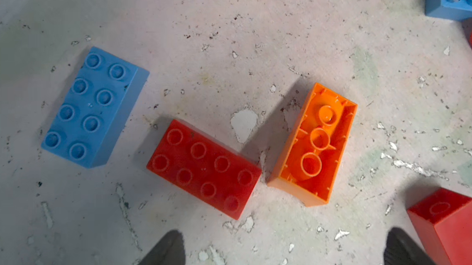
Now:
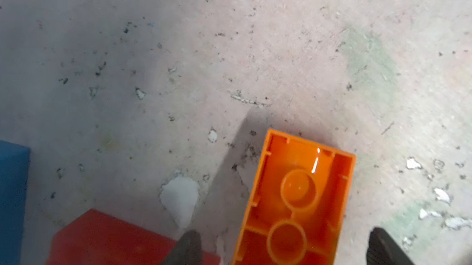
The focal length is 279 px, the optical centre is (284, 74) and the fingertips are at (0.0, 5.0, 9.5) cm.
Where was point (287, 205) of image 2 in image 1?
[321, 121]
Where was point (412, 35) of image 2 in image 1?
[387, 59]
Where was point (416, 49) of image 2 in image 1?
[388, 66]
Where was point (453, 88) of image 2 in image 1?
[403, 89]
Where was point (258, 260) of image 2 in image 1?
[304, 145]
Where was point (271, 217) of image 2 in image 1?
[312, 126]
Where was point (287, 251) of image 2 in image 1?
[320, 143]
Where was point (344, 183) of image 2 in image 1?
[351, 117]
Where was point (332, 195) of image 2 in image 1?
[344, 122]
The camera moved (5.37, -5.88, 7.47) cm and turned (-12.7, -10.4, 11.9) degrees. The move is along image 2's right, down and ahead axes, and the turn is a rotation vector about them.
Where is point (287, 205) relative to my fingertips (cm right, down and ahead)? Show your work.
Match in image 1: (321, 121)
Lens distortion: small
Without the rotation = (321, 121) rotated by (12.7, 10.4, -11.9) degrees = (376, 45)
Parallax in y = 45 - 205 = -160 px
Pixels from centre = 45 - 74 = -29 px
Depth = (focal length * move down - pixels from centre * move ahead) / parallax = (279 * (-5.88) - (-29) * 7.47) / (-160) = (-1640.52 - (-216.63)) / (-160) = -1423.89 / (-160) = 8.9 cm
Right of the camera ≈ 0.1 cm
Down from the camera ≈ 3.9 cm
From the fingertips = (right, down, depth) - fingertips = (0.1, 3.9, 8.9) - (0.0, 5.0, 9.5) = (0.1, -1.1, -0.6) cm
If I closed now, would that point be between the fingertips? maybe
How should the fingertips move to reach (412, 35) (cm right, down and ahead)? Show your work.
Match in image 1: (387, 59)
Lens distortion: small
Without the rotation = (387, 59) rotated by (12.7, 10.4, -11.9) degrees = (443, -39)
Parallax in y = -39 - 35 = -74 px
Pixels from centre = -39 - 74 = -113 px
Depth = (focal length * move down - pixels from centre * move ahead) / parallax = (279 * (-5.88) - (-113) * 7.47) / (-74) = (-1640.52 - (-844.11)) / (-74) = -796.41 / (-74) = 10.8 cm
Right of the camera = (x - centre x) * depth / focal length = (412 - 284) * 10.8 / 279 = 5.0 cm
Down from the camera = (y - centre y) * depth / focal length = (35 - 74) * 10.8 / 279 = -1.5 cm
From the fingertips = (right, down, depth) - fingertips = (5.0, -1.5, 10.8) - (0.0, 5.0, 9.5) = (5.0, -6.5, 1.3) cm
If I closed now, would that point be between the fingertips? no
